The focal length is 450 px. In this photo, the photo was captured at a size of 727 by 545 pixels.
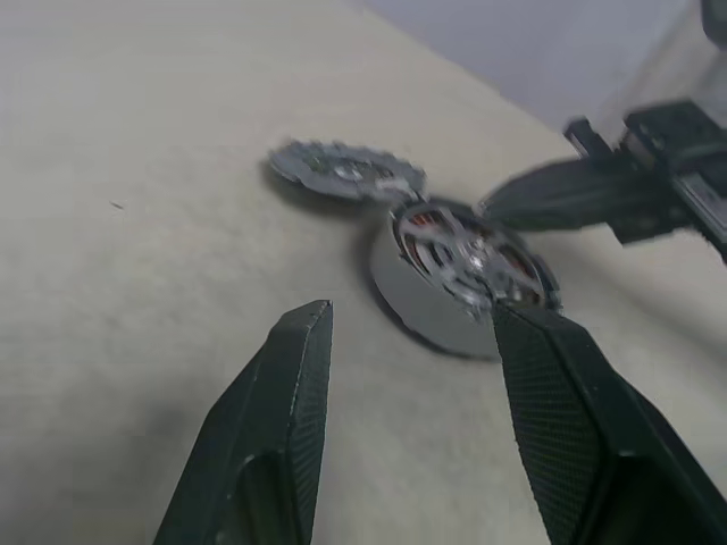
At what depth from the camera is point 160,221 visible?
19.5 centimetres

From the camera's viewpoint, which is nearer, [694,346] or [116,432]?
[116,432]

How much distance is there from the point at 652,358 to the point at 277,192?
9.15 inches

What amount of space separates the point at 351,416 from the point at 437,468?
3.5cm

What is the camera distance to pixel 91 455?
0.119 metres

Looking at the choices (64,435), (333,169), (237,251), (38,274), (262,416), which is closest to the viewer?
(262,416)

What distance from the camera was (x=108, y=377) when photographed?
0.445ft

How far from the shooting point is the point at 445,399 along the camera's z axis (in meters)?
0.183

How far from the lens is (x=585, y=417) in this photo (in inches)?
2.46

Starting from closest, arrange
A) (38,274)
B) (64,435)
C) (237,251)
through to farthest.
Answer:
(64,435), (38,274), (237,251)

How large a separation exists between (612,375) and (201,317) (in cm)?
13.9

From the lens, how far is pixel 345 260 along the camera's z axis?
8.82 inches

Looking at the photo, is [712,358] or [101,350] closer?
[101,350]

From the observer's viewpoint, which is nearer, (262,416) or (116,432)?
(262,416)

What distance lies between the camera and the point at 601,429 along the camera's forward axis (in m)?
0.060

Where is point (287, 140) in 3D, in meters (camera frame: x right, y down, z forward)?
(-0.048, -0.087, 0.287)

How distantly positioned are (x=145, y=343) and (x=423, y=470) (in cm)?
10.4

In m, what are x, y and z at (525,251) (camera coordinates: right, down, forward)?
(0.088, -0.013, 0.243)

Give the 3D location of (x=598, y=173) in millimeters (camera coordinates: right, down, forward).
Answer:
(111, -48, 209)

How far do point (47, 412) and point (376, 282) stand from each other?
132 mm

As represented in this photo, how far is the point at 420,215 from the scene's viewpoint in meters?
0.232

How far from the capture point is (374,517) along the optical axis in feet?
0.450

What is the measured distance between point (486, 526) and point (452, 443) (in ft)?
0.097
